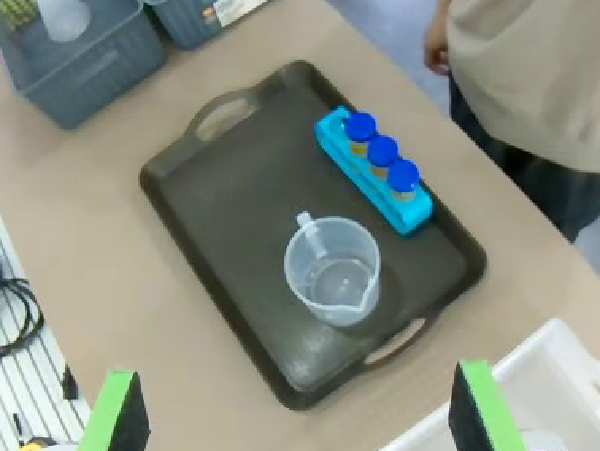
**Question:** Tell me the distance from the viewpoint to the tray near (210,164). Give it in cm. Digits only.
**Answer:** 77.1

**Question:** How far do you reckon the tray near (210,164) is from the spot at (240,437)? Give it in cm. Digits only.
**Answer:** 35.8

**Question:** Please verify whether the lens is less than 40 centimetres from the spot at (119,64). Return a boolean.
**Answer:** false

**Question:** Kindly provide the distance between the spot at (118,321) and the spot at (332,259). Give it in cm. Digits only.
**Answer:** 28.9

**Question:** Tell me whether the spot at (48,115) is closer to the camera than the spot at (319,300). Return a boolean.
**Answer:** false

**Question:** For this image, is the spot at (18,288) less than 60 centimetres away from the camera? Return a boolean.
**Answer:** false

